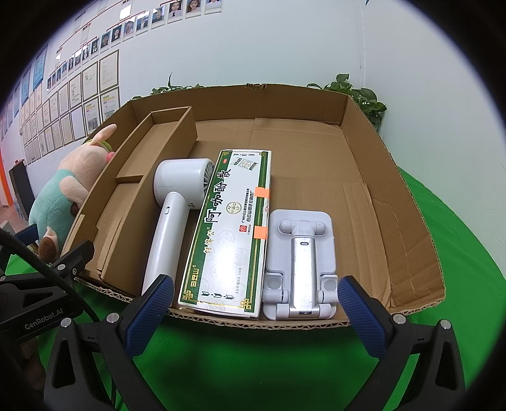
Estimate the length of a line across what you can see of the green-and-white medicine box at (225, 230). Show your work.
True span ≈ 5.8 cm
Endpoints: (196, 228), (266, 234)
Apparent span = √((266 − 196)² + (234 − 228)²) = 70 px
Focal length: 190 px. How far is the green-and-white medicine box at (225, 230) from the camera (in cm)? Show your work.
Distance from the camera = focal length × true span / apparent span = 190 × 5.8 / 70 = 15.7 cm
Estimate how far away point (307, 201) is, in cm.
21.4
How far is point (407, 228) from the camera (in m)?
0.141
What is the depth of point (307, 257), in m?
0.154
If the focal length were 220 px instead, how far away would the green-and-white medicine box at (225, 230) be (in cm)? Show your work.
Distance from the camera = focal length × true span / apparent span = 220 × 5.8 / 70 = 18.2 cm
